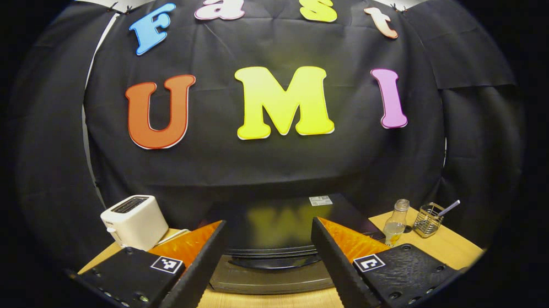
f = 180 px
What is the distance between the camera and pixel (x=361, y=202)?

0.609 meters

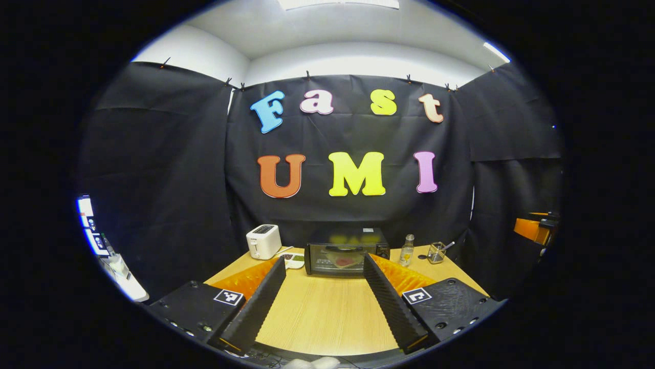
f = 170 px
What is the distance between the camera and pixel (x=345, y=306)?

0.400 meters

